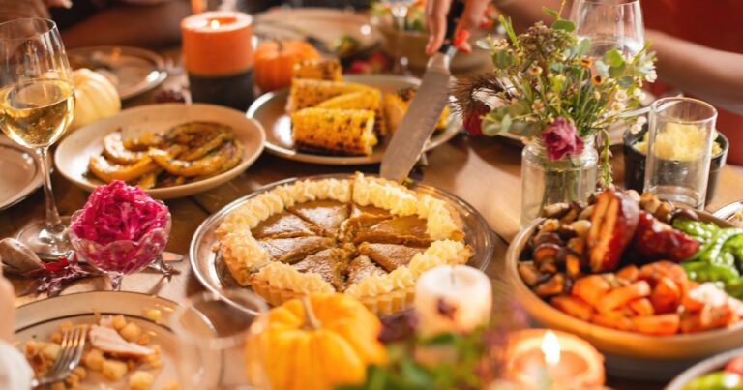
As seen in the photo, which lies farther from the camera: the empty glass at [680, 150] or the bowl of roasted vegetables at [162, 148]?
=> bowl of roasted vegetables
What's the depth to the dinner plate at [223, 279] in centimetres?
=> 113.2
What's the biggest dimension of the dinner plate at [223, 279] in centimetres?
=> 30.5
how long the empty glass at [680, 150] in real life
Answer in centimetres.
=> 10.6
